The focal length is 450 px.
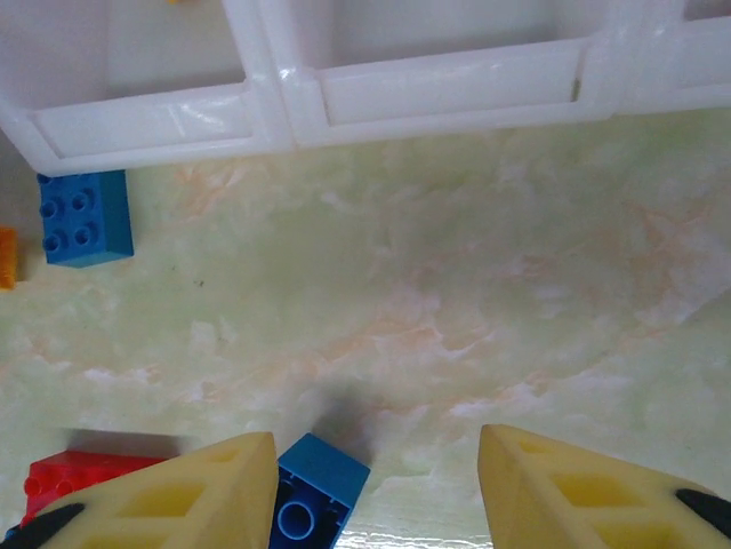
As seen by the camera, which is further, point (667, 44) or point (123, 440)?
point (123, 440)

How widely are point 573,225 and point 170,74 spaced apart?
0.205 meters

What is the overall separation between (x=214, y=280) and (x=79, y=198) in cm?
7.2

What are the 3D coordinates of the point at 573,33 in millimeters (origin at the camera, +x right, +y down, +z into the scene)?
(79, -93, 169)

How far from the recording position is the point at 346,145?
0.675 feet

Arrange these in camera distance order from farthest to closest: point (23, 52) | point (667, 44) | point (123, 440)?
point (123, 440) > point (23, 52) > point (667, 44)

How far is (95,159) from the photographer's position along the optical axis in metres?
0.190

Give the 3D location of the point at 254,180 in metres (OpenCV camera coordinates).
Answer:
(-0.055, -0.045, 0.212)

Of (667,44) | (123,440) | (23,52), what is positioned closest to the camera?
(667,44)

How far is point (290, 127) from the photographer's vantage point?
17.2cm

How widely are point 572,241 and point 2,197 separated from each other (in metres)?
0.287

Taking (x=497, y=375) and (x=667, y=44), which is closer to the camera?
(x=667, y=44)

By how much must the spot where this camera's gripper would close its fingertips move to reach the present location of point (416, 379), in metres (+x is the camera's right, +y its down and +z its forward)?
(0.019, 0.008, 0.099)

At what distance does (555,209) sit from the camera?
188 mm

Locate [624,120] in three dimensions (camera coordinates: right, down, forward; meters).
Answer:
(0.108, -0.065, 0.186)

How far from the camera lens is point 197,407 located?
0.678 ft

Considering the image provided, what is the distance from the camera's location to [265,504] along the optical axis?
8.6 centimetres

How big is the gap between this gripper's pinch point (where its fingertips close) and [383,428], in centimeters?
10.4

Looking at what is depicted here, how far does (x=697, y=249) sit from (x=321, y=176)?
161 millimetres

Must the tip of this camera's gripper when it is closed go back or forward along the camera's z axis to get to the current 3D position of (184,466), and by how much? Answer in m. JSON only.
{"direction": "back", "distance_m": 0.018}

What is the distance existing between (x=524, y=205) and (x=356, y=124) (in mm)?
79

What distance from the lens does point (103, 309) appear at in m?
0.219

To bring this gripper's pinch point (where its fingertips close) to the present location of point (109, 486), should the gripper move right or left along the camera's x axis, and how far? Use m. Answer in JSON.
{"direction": "left", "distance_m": 0.042}

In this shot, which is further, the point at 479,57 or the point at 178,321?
the point at 178,321

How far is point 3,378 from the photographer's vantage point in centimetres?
22.5

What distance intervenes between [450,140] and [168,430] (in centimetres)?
18.7

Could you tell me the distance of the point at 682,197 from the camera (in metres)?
0.180
